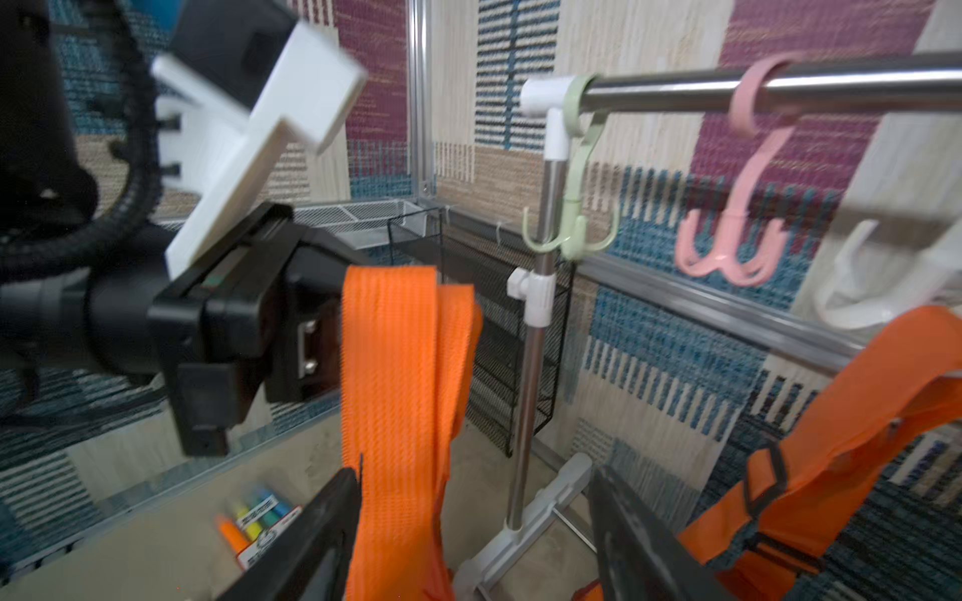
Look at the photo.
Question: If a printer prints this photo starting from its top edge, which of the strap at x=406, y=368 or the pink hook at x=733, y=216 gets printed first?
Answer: The pink hook

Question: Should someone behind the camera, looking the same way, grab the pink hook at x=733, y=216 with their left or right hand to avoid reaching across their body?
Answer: Right

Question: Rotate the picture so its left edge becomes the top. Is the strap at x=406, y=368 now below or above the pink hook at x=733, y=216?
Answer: Above

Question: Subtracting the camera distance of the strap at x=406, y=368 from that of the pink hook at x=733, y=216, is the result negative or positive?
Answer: Positive

